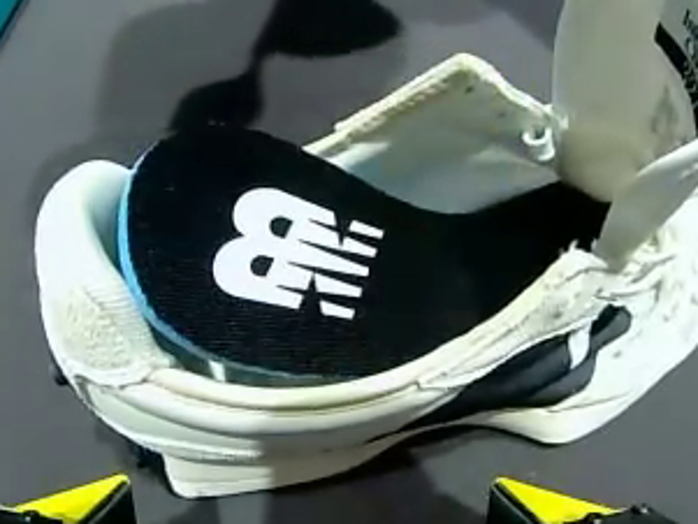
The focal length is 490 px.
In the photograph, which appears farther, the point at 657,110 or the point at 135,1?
the point at 135,1

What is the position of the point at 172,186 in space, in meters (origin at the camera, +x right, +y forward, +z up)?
(-0.037, 0.098, 0.016)

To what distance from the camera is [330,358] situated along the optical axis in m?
0.112

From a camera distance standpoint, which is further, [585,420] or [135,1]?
[135,1]

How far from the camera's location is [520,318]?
0.101 metres

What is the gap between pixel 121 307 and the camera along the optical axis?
8.6cm

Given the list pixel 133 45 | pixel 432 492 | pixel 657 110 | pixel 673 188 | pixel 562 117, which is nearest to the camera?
pixel 673 188

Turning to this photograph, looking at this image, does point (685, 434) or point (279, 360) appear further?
point (685, 434)

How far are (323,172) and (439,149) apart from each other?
0.123 feet

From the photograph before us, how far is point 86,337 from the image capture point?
0.285 ft

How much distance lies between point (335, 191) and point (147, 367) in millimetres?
69

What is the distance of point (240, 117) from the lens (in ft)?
0.898

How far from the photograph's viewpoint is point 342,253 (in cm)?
12.8

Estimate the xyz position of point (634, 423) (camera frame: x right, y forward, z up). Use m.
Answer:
(0.137, 0.197, -0.073)

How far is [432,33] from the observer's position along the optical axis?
1.127ft

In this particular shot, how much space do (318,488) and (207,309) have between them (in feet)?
0.363

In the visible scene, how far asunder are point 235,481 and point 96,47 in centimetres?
32.1

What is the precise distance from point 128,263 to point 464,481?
15.5cm

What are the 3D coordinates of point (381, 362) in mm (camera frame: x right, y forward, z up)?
(8, 117, -24)

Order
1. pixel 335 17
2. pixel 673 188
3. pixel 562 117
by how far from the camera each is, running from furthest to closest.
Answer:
pixel 335 17 > pixel 562 117 > pixel 673 188

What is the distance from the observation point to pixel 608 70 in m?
0.112

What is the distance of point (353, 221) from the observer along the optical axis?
0.445 feet

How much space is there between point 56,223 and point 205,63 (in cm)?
25.6
